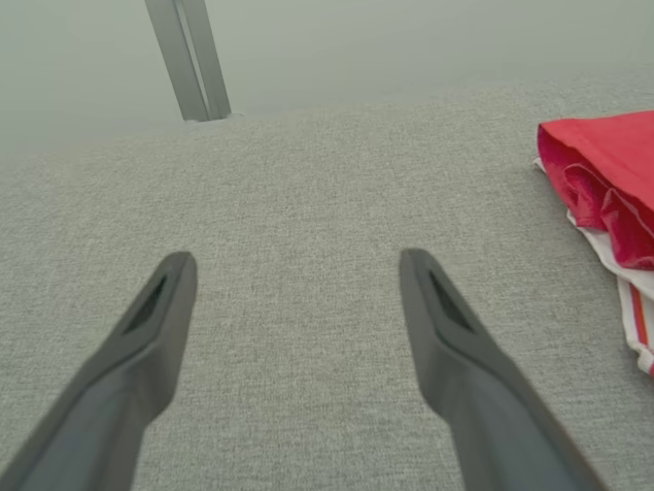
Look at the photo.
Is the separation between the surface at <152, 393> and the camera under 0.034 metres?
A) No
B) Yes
A
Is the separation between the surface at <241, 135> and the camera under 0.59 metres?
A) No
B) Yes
B
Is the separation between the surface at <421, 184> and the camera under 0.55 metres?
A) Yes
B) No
A
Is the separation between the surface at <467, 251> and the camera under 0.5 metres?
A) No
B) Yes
B
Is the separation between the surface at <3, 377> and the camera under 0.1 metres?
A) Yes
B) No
B
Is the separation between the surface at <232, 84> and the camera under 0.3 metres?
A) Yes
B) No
B
